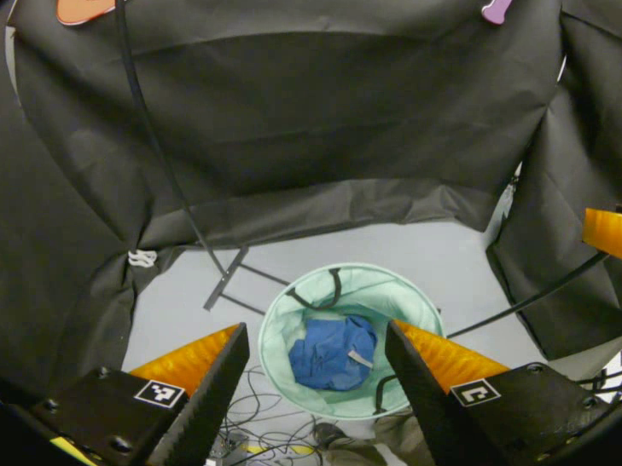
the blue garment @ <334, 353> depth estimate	583 mm.
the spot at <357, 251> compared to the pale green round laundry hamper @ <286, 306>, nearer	The pale green round laundry hamper @ <286, 306>.
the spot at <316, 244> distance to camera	1167 mm.
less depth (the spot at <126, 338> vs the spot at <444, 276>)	The spot at <126, 338>.
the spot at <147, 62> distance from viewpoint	431 mm.
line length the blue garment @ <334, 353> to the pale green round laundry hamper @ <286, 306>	189 mm.
